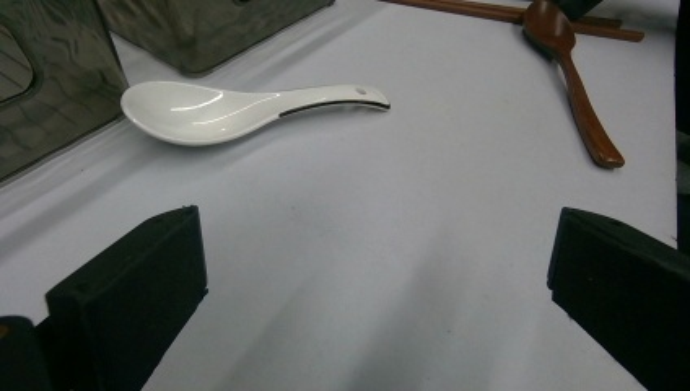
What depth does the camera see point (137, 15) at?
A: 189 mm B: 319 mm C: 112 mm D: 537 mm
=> A
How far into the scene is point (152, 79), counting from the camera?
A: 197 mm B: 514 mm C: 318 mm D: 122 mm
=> A
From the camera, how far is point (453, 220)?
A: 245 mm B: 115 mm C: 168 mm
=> C
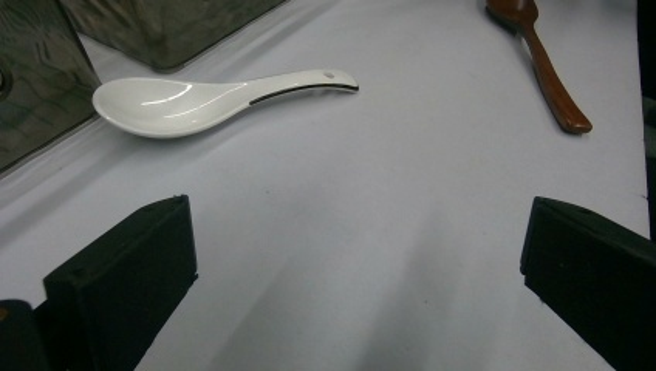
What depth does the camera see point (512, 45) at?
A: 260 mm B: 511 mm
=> A
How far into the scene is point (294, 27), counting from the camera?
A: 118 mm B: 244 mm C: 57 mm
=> B
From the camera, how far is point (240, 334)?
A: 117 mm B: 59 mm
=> A
